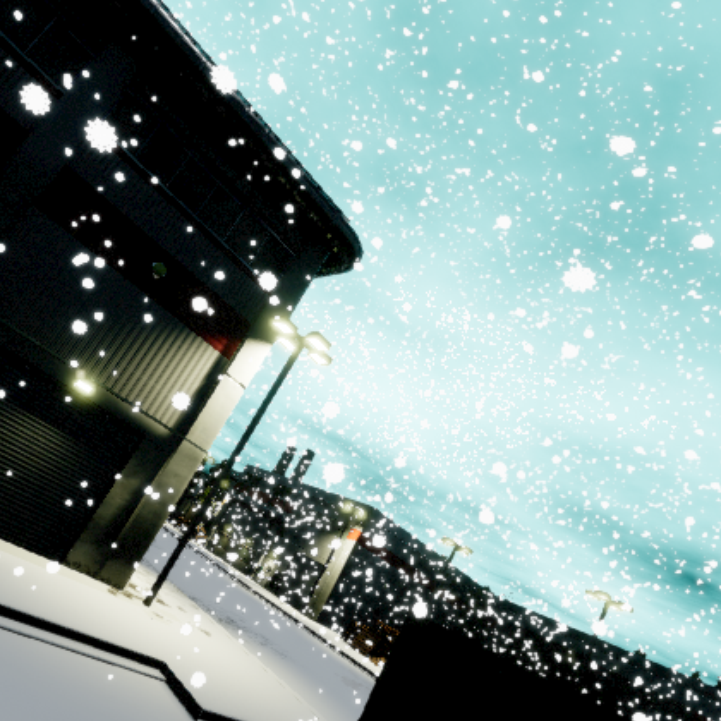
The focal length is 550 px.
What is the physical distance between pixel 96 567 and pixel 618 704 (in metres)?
41.3

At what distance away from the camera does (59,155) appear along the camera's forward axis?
14.7 metres

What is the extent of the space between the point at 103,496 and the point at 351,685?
50.3ft

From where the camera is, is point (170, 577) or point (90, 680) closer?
point (90, 680)

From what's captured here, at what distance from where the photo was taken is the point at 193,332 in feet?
56.8

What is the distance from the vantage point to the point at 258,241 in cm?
1900

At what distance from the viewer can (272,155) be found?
17706 millimetres

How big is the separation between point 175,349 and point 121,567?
6.87m

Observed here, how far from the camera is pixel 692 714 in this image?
43.6m

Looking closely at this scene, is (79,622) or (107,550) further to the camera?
(107,550)

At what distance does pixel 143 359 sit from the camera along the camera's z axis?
16.3 m

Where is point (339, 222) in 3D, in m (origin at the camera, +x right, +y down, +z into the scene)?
(-0.83, -4.63, 19.39)

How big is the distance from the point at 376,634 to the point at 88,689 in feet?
117

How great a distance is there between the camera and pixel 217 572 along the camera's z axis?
4182cm

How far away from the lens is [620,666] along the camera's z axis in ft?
159

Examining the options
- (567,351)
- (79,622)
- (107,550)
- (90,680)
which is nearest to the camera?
(567,351)

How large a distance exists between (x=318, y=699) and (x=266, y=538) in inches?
1529

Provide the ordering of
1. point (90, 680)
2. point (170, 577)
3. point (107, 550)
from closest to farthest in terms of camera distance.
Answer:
point (90, 680)
point (107, 550)
point (170, 577)

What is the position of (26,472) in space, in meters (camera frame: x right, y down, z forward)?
(-9.35, 3.14, 14.42)

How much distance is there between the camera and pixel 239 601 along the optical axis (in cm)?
3129

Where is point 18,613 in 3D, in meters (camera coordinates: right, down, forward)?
(-6.37, 4.69, 9.29)

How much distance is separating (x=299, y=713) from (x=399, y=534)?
38026 mm

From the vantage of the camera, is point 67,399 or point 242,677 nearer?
point 67,399
